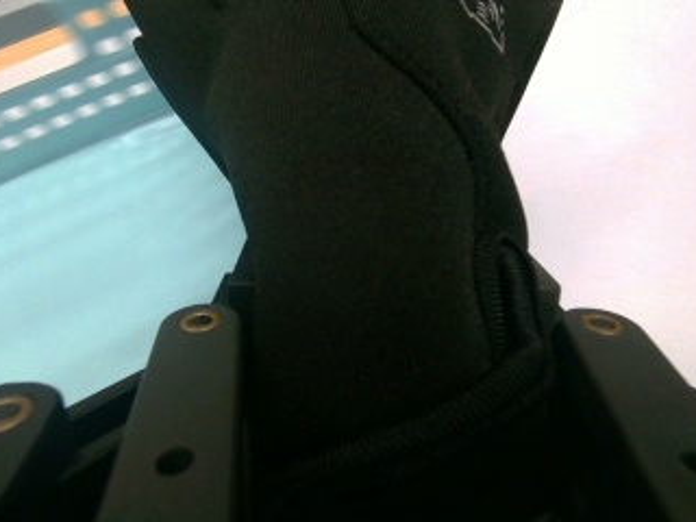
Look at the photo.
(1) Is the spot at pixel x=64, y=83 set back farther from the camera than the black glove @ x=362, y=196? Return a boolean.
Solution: True
